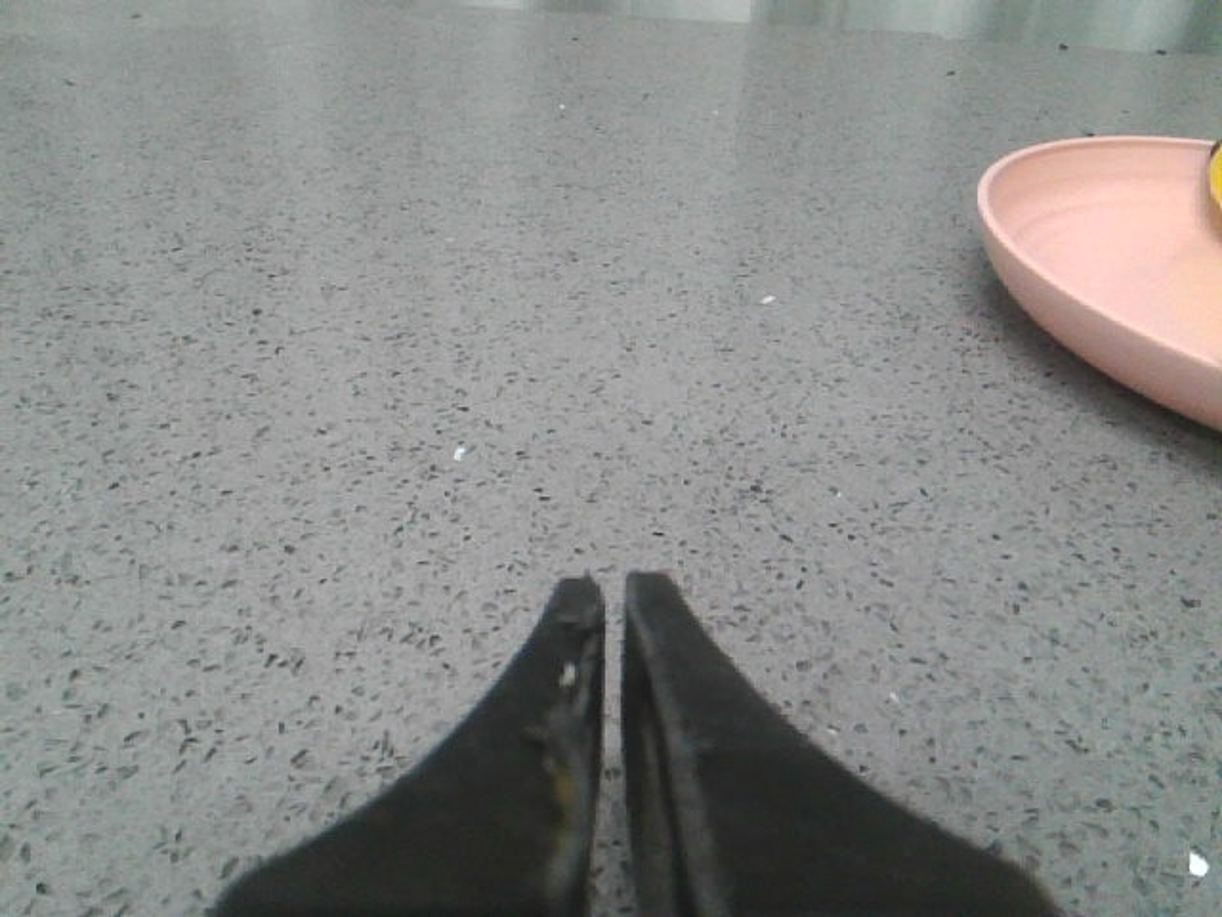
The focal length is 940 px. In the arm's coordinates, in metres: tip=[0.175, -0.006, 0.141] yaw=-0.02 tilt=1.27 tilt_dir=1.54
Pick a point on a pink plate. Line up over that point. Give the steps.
Pink plate: pixel (1117, 258)
Where the gripper would land: (585, 851)
Offset right in the image: about 0.173 m
Offset up in the image: about 0.212 m
Image right, in the arm's axes = (cos(yaw), sin(yaw)) = (cos(-0.02), sin(-0.02)) = (1.000, -0.020)
Image up, in the arm's axes = (-sin(yaw), cos(yaw)) = (0.020, 1.000)
Move = offset right * image right + offset up * image up = 0.173 * (1.000, -0.020) + 0.212 * (0.020, 1.000) = (0.177, 0.209) m
Goal = tip + move = (0.175, -0.006) + (0.177, 0.209) = (0.352, 0.203) m
Distance to move = sqrt(0.177^2 + 0.209^2) = 0.274 m
Lined up already (within 0.02 m)? 0.274 >= 0.02, so no
